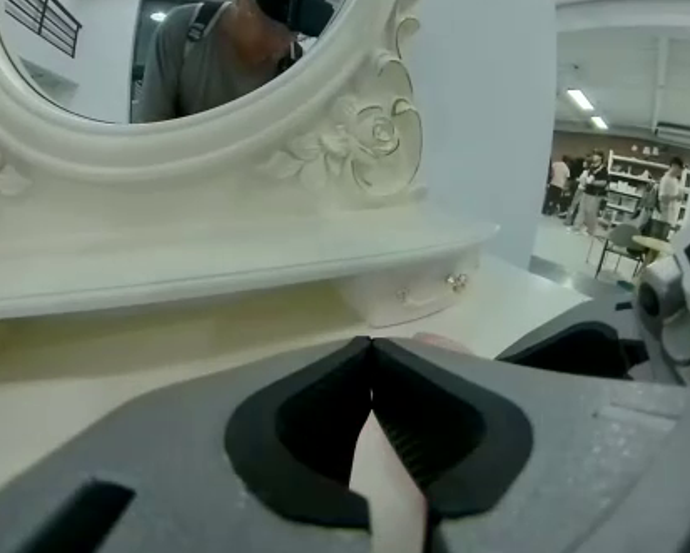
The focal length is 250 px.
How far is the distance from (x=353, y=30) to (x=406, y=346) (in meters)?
0.327

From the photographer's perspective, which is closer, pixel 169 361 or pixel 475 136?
pixel 169 361

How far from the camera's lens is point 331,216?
0.294 m

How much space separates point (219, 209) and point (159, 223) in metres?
0.064

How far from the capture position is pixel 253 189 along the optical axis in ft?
0.818

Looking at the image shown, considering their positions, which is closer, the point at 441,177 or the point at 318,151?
the point at 318,151

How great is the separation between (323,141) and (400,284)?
0.179 meters

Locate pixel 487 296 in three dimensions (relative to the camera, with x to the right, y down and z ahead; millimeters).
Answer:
(190, 33, 315)

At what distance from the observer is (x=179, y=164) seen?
198 mm

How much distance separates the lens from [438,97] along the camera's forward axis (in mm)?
381

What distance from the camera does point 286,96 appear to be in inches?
8.34

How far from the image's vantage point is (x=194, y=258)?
0.633 feet

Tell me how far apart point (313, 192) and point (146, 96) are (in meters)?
0.213

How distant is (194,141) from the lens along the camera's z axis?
19.4 cm

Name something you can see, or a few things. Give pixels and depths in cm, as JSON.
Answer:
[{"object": "raised shelf", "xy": [167, 271], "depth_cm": 17.2}]

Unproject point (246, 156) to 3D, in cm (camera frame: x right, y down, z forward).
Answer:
(-10.2, -11.6, 22.6)

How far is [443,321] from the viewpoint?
0.274 metres

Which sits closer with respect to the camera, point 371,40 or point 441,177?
point 371,40
